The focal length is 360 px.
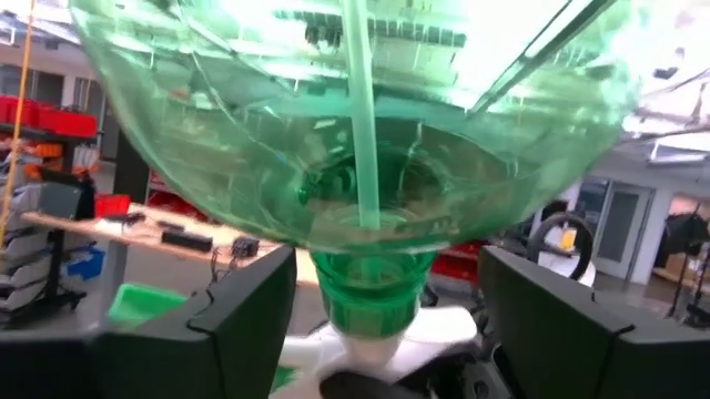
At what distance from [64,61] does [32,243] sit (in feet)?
13.569

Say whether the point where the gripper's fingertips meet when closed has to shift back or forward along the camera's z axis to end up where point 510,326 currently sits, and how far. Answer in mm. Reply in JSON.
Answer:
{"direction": "back", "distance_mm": 21}

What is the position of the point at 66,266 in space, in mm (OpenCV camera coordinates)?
(-2096, 459, 2550)

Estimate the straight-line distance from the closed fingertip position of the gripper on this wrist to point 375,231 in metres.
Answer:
0.045

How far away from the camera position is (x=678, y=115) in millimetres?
4289

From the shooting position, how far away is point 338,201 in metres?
0.067

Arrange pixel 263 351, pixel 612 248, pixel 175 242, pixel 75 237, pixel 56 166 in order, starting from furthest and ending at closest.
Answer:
1. pixel 612 248
2. pixel 75 237
3. pixel 56 166
4. pixel 175 242
5. pixel 263 351

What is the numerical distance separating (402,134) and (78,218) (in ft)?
8.354

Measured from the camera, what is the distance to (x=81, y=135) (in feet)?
7.507

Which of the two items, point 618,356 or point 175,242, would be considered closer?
point 618,356

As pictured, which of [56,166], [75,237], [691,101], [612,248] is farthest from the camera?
[612,248]

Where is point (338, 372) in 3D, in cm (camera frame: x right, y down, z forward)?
(-0.6, 5.6, 11.7)

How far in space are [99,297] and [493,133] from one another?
347.8 centimetres

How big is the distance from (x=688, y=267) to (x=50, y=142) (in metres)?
6.578

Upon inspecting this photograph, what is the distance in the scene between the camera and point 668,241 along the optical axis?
4869 millimetres

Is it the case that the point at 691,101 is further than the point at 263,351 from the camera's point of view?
Yes

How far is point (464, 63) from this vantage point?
0.198ft

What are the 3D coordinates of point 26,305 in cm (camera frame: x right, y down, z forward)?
(-207.0, 64.1, 221.8)

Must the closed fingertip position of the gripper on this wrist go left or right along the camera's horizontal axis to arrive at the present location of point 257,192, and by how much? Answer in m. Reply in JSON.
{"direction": "left", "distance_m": 0.029}

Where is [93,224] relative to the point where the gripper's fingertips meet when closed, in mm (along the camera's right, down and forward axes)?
(-1521, 105, 1924)

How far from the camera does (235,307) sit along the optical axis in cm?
6.8

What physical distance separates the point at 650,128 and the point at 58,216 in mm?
6097

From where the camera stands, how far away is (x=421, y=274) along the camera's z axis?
0.090 m

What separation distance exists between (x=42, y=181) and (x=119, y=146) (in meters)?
3.146

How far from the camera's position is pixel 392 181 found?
0.067 meters

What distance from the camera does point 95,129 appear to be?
237.9 centimetres

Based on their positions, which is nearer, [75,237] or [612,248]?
[75,237]
